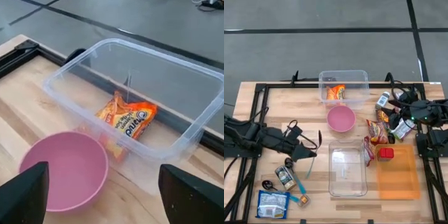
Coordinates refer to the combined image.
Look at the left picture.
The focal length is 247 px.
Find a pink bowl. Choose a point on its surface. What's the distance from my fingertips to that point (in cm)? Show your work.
Where the fingertips would meet: at (106, 173), depth ≈ 10.9 cm
Pink bowl: at (66, 169), depth ≈ 46.1 cm
Forward = object depth - fingertip depth = 46.1 - 10.9 = 35.2 cm
Right of the fingertips ≈ -4.1 cm
Down from the fingertips ≈ 5.3 cm
Distance = √(forward² + right² + down²) = √(35.2² + (-4.1)² + 5.3²) = 35.8 cm
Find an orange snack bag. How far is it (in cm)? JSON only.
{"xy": [126, 120], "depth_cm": 47.9}
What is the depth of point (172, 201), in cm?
9.3
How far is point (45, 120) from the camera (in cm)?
57.9
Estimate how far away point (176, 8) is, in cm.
279.0
